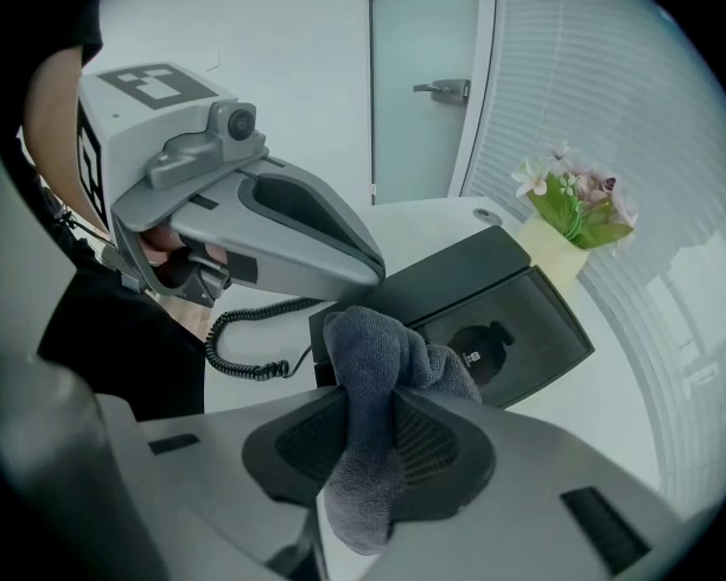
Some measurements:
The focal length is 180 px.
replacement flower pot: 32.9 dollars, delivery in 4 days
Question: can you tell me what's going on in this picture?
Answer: a gripper holds a dark grey cloth over an open black box on a white table, with a second gripper, a coiled cord and a pot of flowers nearby.

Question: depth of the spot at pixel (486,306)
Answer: Roughly 10.3cm from the viewpoint.

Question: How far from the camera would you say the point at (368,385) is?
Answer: It's about 9.5cm away.

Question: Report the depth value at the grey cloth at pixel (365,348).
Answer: The grey cloth at pixel (365,348) sits about 10.0cm away.

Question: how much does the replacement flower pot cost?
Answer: 32.9 dollars

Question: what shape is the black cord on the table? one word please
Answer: coiled

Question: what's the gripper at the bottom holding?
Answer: a dark grey cloth

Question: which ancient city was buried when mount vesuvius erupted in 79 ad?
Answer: pompeii was buried by the eruption, along with nearby herculaneum.

